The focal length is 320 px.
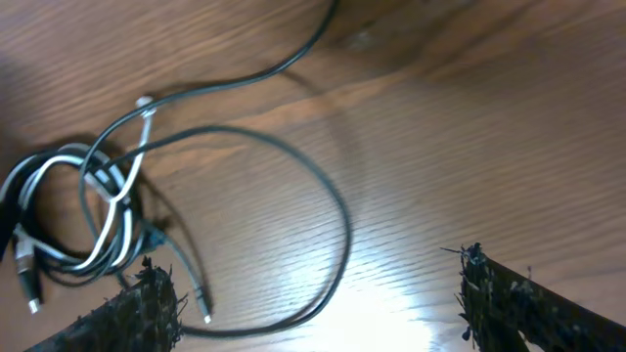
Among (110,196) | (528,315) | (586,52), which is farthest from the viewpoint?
(110,196)

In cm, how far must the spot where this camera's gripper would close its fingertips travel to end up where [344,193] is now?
14.9

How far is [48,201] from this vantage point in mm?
285

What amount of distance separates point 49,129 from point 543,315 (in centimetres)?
35.6

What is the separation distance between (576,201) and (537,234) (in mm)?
33

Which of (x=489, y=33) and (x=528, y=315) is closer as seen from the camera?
(x=528, y=315)

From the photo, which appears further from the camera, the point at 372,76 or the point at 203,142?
the point at 203,142

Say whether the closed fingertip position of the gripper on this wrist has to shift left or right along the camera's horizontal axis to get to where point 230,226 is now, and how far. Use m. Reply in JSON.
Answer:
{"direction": "left", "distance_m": 0.065}

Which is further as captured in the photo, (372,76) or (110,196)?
(110,196)

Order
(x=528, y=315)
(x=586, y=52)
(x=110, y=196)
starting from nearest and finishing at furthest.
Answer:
(x=528, y=315), (x=586, y=52), (x=110, y=196)

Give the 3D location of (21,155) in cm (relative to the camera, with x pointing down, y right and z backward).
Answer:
(-1.7, -26.2, -28.4)

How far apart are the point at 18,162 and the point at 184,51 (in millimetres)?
187

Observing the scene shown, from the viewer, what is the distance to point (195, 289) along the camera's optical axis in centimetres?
26.9

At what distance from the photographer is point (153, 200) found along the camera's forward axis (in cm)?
26.7

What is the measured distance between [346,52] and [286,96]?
54mm

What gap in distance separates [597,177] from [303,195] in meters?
0.201

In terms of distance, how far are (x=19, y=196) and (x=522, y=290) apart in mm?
373

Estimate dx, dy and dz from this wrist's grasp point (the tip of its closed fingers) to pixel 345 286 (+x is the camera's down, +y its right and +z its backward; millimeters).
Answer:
(53, 28, -153)

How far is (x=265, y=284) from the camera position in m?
0.258

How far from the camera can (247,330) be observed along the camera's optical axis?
0.872 ft

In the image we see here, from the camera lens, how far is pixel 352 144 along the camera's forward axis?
0.771ft

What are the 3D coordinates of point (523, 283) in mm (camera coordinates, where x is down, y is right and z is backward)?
(25, 49, -72)

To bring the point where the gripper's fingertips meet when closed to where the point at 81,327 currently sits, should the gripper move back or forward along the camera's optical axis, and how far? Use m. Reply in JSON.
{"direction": "back", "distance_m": 0.031}

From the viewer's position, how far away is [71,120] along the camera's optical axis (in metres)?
0.272

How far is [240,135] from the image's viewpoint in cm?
24.9

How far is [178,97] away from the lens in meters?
0.252

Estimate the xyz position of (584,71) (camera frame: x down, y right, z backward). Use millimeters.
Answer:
(-67, 179, -205)
